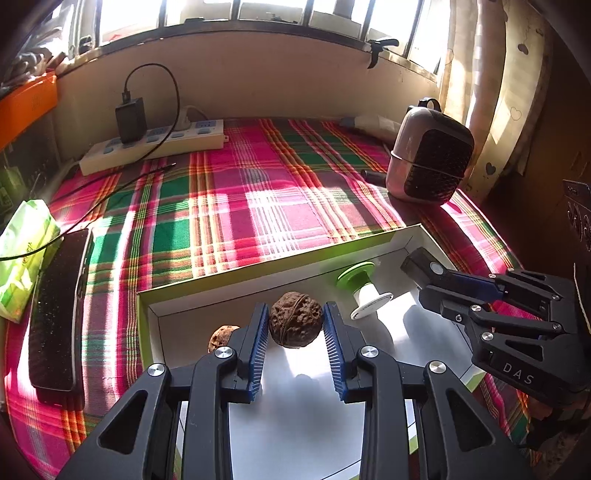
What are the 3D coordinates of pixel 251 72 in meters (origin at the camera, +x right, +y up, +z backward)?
(-0.084, 0.343, -0.333)

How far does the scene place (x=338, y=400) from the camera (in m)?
0.124

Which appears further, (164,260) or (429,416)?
(164,260)

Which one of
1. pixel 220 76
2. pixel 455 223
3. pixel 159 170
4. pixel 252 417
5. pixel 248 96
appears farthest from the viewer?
pixel 248 96

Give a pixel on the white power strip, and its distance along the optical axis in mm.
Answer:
(184, 144), 278 mm

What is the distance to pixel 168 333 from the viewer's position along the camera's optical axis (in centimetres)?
13.3

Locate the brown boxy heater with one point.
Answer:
[430,164]

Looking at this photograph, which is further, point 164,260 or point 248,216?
point 248,216

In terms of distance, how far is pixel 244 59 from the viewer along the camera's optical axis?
308mm

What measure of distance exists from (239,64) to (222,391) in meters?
0.477

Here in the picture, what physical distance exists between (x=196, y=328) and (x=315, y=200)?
7.15 inches

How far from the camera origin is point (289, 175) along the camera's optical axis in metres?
0.277

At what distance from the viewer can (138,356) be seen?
0.118 metres

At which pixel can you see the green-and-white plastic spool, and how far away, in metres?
[364,295], 0.149 metres

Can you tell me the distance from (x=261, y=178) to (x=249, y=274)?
15.4 cm

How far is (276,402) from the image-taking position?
0.118 meters

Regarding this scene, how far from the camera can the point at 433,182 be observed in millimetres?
250

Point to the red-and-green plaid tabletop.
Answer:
(259, 192)

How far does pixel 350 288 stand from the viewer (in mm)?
163

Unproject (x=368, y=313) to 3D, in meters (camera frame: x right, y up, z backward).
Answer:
(0.054, -0.046, -0.158)

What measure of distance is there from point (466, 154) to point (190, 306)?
34.9 centimetres
